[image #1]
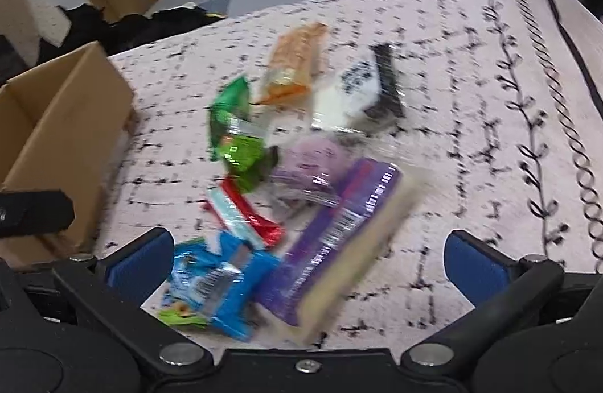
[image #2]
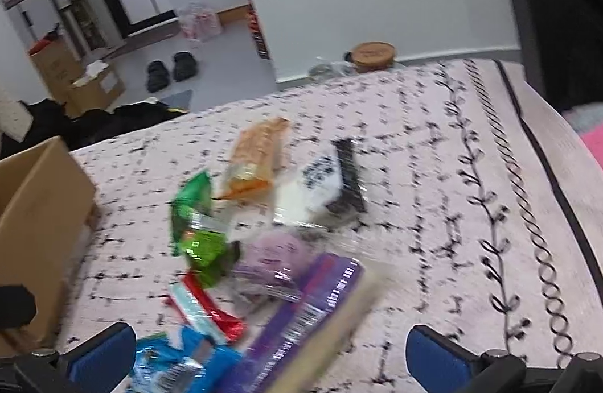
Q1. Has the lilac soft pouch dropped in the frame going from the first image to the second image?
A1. yes

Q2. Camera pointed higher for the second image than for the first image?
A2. yes

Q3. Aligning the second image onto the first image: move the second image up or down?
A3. up

